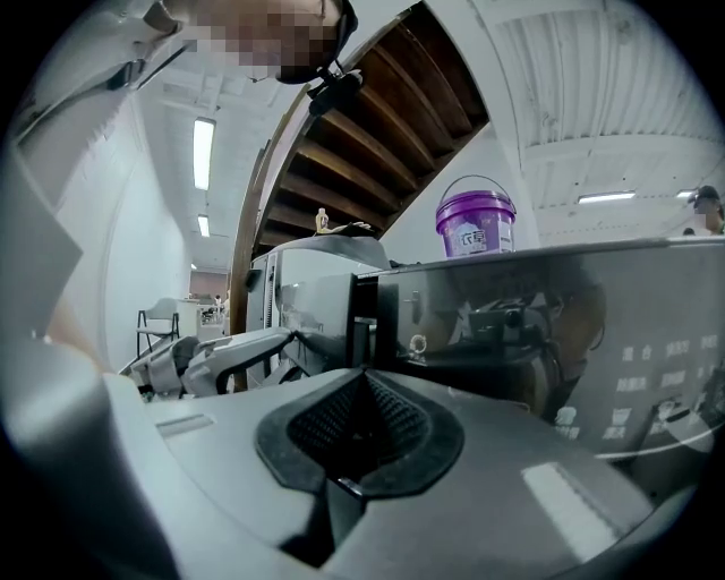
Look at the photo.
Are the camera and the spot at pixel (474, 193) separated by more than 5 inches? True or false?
true

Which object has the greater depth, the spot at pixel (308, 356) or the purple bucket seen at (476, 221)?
the purple bucket seen at (476, 221)

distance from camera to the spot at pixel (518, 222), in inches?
42.8 inches

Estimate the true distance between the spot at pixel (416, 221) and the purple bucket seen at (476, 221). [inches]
60.6 inches

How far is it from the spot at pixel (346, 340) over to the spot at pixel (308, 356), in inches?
2.4 inches

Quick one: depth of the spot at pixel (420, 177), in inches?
62.2 inches

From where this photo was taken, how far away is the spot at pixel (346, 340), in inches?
4.1 inches

